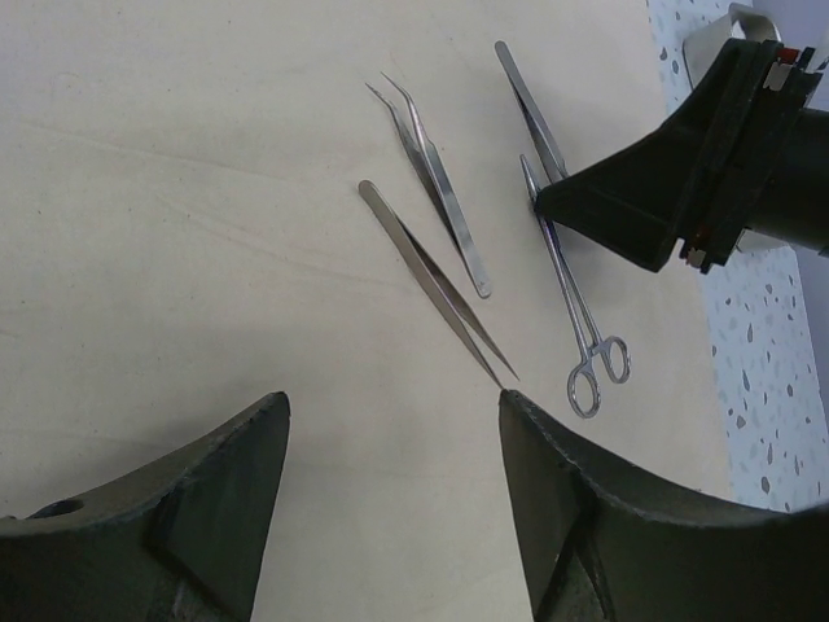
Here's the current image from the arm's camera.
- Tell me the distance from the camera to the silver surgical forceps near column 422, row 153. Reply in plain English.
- The camera's distance to the silver surgical forceps near column 422, row 153 comes out to 0.242 m.
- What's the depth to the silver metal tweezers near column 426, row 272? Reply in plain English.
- In this image, the depth of the silver metal tweezers near column 426, row 272 is roughly 0.233 m.
